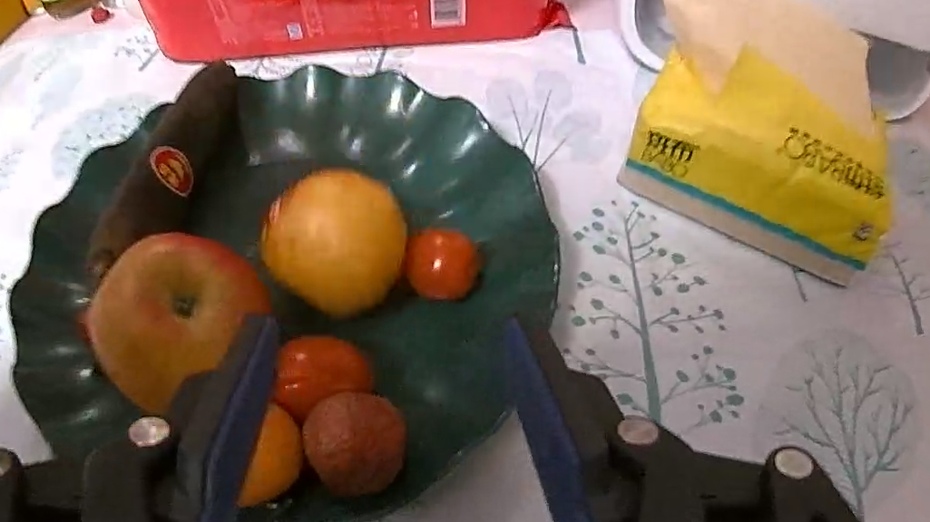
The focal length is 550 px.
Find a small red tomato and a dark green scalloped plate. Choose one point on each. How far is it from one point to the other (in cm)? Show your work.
Small red tomato: pixel (441, 261), depth ≈ 20.7 cm
Dark green scalloped plate: pixel (451, 171), depth ≈ 26.0 cm
Gap in the image plane ≈ 3.6 cm
Depth gap = 26.0 - 20.7 = 5.3 cm
Total distance = √(gap in the image plane² + depth gap²) = √(3.6² + 5.3²) = 6.4 cm
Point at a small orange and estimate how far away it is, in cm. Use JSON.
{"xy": [275, 466], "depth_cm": 14.5}
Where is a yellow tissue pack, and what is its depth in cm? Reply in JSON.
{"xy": [758, 139], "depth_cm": 19.9}
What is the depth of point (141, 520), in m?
0.057
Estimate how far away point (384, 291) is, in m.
0.203
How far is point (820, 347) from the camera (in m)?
0.180
